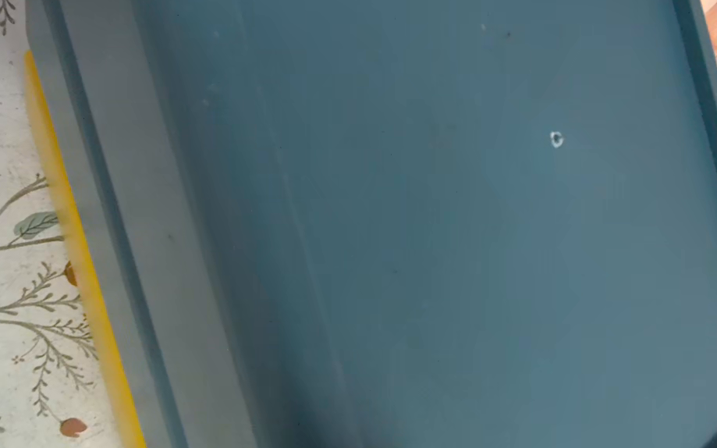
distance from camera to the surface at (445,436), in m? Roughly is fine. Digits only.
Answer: 0.10
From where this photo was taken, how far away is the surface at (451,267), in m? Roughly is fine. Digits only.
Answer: 0.11
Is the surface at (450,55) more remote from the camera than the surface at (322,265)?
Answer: Yep
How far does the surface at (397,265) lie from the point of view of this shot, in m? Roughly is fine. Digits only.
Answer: 0.11
